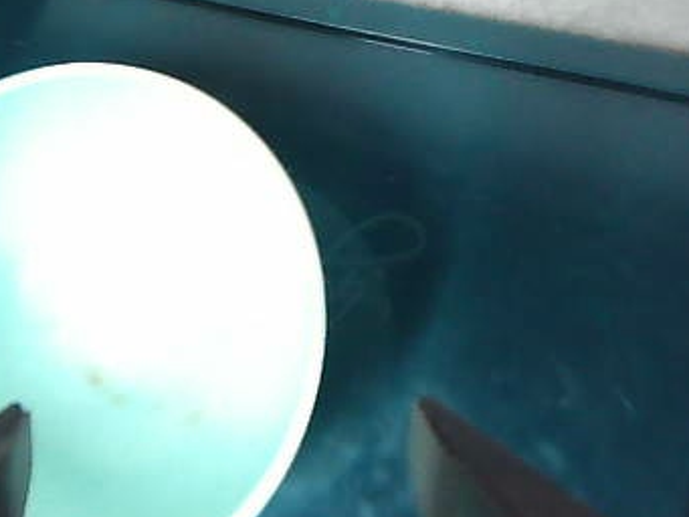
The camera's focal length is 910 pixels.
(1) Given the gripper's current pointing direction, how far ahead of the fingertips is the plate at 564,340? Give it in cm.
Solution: 9.5cm.
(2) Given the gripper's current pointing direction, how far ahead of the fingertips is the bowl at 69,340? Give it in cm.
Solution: 12.5cm.
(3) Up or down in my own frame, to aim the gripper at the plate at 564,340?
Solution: Down.
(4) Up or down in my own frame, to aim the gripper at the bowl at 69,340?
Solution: Down.
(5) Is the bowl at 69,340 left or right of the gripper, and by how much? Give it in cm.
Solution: Left by 4.3cm.
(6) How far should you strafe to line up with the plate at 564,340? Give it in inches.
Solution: Right by 3.4in.
